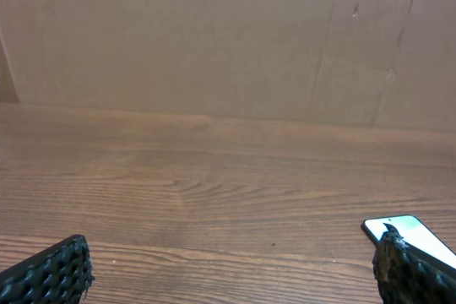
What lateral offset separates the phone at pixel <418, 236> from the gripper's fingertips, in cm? My estimate is 23.0 centimetres to the right.
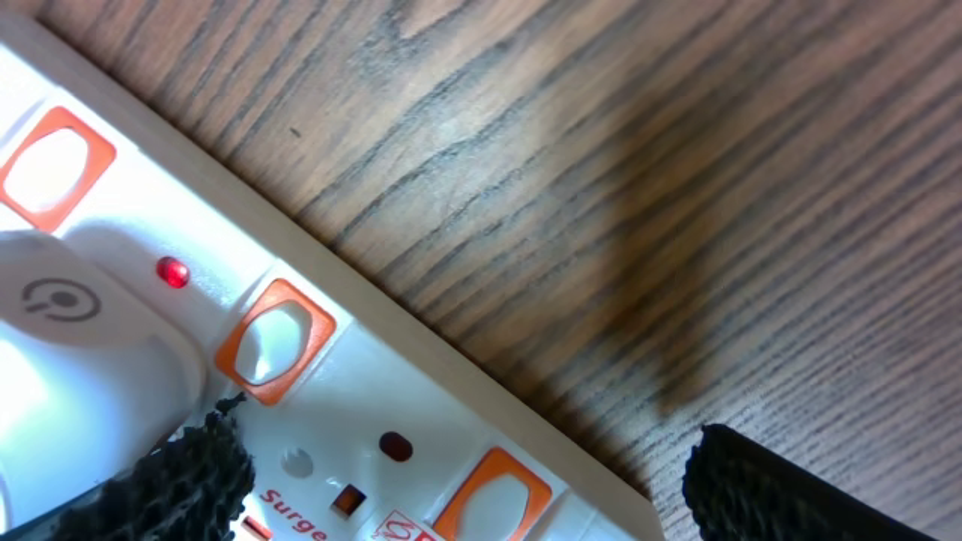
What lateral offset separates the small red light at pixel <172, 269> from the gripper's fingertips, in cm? My estimate is 5.8 centimetres to the left.
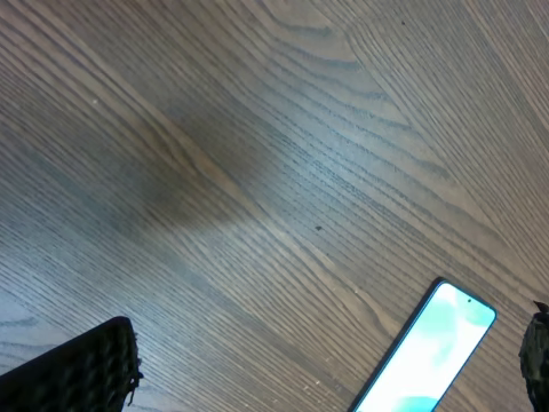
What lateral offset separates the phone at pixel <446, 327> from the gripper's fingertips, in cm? My estimate is 11.6 centimetres to the right.
